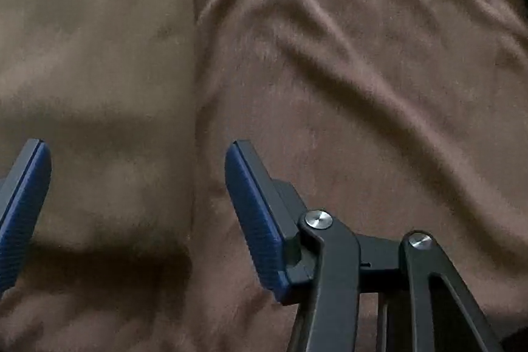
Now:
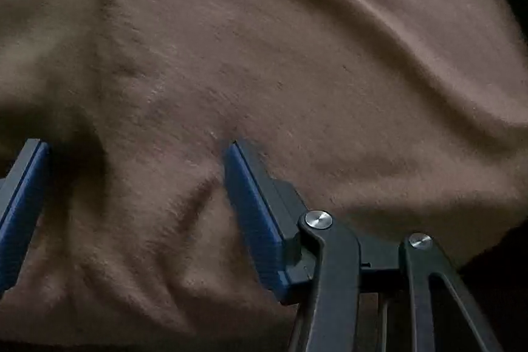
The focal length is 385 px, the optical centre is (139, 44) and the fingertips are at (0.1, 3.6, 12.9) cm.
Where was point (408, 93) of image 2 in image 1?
[449, 218]
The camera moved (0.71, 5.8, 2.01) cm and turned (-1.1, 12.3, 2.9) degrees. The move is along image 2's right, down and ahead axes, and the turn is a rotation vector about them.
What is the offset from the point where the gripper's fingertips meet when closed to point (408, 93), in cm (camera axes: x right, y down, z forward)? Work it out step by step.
Same point in image 1: (449, 218)
Lens distortion: too large to triangulate
Depth by eye ~ 14.3 cm
Right of the camera ~ 12.3 cm
Down from the camera ~ 2.2 cm
From the fingertips = (right, down, depth) - fingertips = (12.3, 2.2, 14.3) - (0.1, 3.6, 12.9) = (12.2, -1.4, 1.4) cm
Would closing now pinch that exact spot? no
